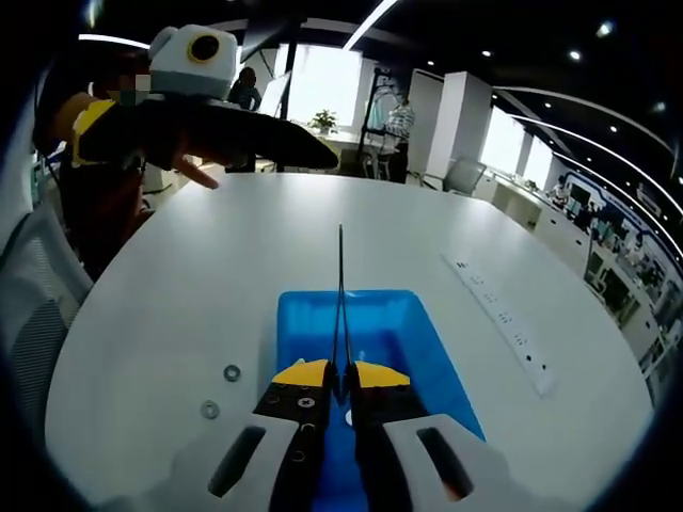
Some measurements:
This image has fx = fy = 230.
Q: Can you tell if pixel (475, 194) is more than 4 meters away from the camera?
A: no
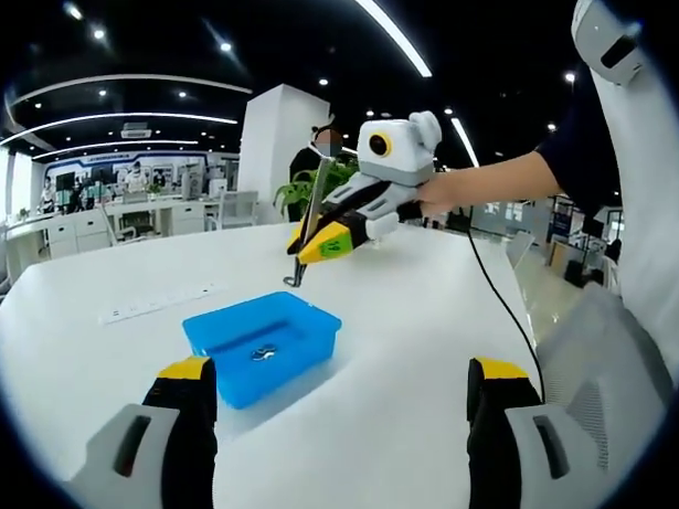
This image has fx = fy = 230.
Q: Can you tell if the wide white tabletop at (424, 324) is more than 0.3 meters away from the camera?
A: yes
